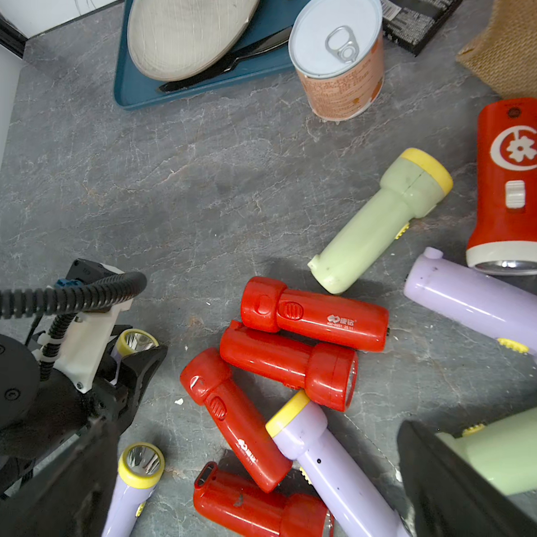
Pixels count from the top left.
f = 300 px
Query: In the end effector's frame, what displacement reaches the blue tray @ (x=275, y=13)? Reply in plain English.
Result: 1.5 cm right, 17.2 cm up and 36.0 cm forward to reach the blue tray.
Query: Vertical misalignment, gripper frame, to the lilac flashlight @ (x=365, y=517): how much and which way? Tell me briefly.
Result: Move 15.7 cm down.
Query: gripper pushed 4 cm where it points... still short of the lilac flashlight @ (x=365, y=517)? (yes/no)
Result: yes
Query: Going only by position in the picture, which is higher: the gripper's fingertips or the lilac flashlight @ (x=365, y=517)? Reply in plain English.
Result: The gripper's fingertips are higher in the picture.
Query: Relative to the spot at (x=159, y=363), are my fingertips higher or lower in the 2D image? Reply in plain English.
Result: In the 2D image, the fingertips appear lower than the spot at (x=159, y=363).
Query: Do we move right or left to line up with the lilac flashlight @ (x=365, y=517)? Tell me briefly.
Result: Right.
